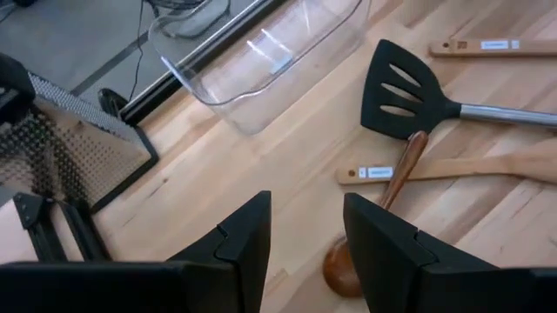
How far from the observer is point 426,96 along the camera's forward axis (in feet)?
1.14

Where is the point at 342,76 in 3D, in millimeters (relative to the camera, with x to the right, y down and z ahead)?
(87, -117, 397)

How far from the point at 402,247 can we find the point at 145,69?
1.89 m

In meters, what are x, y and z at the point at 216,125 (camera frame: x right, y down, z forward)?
(-0.094, -0.049, 0.413)

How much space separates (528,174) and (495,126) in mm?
64

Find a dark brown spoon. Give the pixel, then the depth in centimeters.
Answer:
[397,187], 31.7 centimeters

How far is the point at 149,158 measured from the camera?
40.9 centimetres

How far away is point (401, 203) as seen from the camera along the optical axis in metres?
0.33

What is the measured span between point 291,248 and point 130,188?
0.25m

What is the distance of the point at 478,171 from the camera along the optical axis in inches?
12.31

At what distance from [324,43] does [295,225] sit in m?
0.27

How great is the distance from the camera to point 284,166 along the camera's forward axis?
0.37 m

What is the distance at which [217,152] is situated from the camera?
39.8 centimetres

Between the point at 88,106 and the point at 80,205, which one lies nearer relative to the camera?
the point at 88,106

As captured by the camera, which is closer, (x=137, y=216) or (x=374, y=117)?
(x=374, y=117)

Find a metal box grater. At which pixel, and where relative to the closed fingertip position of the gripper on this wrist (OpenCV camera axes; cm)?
(61, 148), offset (-25.5, -3.1, 20.2)

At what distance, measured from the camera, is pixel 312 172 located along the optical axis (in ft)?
1.18

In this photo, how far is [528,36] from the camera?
0.36 meters

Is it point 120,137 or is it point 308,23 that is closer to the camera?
point 120,137
